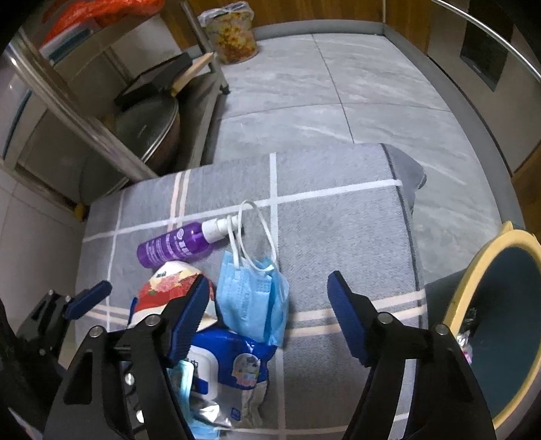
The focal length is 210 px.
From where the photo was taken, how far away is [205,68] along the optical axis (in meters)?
0.636

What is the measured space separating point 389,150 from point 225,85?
27.59 inches

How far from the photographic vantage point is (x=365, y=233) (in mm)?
188

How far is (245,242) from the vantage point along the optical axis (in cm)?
21.4

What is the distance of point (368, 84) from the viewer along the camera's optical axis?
23.21 inches

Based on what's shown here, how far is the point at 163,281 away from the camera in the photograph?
7.49 inches

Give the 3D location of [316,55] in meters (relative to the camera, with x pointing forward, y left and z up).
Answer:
(0.725, -0.207, 0.737)

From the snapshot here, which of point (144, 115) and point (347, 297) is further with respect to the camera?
point (144, 115)

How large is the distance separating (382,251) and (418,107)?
2.153 ft

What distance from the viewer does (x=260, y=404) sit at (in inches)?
5.76

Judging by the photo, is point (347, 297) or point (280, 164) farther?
point (280, 164)

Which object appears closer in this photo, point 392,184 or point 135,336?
point 135,336

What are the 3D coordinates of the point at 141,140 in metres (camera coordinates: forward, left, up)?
(0.336, 0.248, 0.155)

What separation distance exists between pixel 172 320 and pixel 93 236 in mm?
338

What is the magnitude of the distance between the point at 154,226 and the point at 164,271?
0.078m

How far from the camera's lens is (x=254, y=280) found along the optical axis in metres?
0.143

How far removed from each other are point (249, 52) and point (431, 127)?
84.8 cm

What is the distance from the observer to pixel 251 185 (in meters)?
0.237

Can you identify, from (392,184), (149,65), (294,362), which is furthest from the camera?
(149,65)

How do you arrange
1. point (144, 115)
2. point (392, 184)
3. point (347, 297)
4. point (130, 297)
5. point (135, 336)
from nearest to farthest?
point (135, 336) → point (347, 297) → point (392, 184) → point (130, 297) → point (144, 115)

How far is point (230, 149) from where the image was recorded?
0.583 metres

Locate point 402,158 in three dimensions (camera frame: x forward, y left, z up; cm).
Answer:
(24.0, -18.0, 8.5)

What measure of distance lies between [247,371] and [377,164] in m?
0.242
